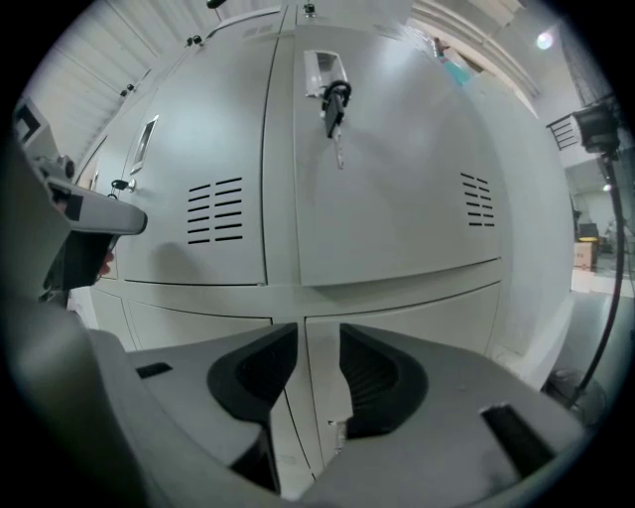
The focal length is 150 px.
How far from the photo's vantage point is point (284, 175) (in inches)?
4.89

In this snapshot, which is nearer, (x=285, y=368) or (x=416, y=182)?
(x=285, y=368)

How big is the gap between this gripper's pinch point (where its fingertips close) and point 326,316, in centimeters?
2.6

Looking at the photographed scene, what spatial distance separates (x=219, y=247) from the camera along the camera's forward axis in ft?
0.412

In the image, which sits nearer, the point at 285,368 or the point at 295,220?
the point at 285,368

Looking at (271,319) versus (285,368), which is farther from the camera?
(271,319)

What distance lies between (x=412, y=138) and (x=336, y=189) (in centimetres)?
9.9

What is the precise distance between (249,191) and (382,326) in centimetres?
17.6

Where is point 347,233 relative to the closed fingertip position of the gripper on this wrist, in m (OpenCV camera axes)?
(0.029, -0.066, 0.007)

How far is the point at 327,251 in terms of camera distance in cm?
11.4

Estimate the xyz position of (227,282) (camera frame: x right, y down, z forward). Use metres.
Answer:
(-0.086, 0.030, 0.127)

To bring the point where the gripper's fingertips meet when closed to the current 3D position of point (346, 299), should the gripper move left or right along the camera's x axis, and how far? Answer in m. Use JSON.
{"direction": "right", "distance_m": 0.031}

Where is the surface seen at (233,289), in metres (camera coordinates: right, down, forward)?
(-0.080, 0.036, 0.126)

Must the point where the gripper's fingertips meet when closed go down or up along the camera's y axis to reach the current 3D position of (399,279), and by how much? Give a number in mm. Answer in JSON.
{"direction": "up", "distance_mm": 28}

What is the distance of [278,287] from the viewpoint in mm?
126

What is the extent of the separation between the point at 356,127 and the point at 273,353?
0.183m

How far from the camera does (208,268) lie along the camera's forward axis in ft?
0.414

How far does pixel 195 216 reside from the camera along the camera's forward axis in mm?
125

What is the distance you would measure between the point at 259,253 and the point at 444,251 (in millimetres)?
172

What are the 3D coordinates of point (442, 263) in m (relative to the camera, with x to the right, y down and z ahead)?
(0.117, 0.012, 0.117)

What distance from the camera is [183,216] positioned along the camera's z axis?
0.125 metres

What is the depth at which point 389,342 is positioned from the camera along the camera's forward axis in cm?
7.0

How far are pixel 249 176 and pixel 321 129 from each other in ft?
0.253

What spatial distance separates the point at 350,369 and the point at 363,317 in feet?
0.151

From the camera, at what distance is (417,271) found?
0.116m
